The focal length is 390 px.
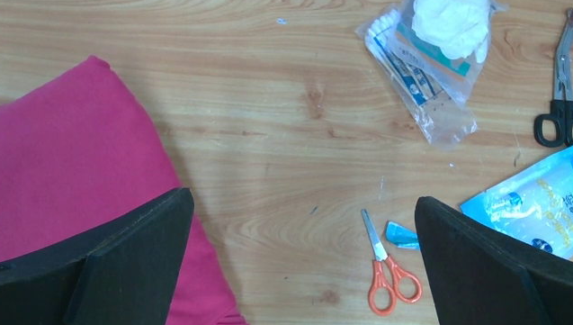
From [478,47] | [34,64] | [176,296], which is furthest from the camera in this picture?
[478,47]

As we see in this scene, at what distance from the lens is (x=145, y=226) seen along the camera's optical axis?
109 mm

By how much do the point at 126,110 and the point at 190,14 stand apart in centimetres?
11.7

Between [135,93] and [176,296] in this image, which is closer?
[176,296]

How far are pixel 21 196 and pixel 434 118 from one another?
0.33 meters

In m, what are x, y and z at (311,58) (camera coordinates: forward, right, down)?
(0.350, 0.023, -0.094)

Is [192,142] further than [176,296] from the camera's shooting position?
Yes

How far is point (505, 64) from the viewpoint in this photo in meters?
0.37

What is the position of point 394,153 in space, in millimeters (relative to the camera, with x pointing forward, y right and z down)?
(350, 98, -8)

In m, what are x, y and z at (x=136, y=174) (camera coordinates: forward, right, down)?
(0.278, -0.105, 0.008)

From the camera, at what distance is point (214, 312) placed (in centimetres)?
27.8

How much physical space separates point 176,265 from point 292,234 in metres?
0.20

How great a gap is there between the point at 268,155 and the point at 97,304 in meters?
0.26

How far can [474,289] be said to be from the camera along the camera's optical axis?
0.10m

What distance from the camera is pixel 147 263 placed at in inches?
4.39

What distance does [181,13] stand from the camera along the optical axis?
34.3 centimetres

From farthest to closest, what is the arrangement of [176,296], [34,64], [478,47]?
[478,47] → [34,64] → [176,296]

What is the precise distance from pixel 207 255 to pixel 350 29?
234 mm

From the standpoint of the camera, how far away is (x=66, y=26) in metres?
0.33

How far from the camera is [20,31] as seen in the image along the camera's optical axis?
1.080ft

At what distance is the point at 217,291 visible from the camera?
283 millimetres

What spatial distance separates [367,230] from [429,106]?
0.402 feet

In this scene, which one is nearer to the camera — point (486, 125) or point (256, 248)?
point (256, 248)
